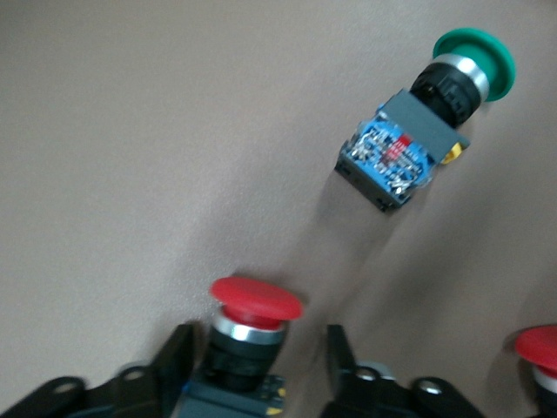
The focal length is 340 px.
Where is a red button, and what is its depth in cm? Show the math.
Pixel: (258, 304)
Edge pixels: (210, 291), (300, 315)
Span in pixels = √((300 - 210)² + (315 - 291)²) = 93 px
Physical span ≈ 3.6 cm
Depth = focal length · physical span / span in pixels = 340 · 3.6 / 93 = 13.2 cm
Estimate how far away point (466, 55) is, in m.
0.143
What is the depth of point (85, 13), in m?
0.173
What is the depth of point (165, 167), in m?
0.163
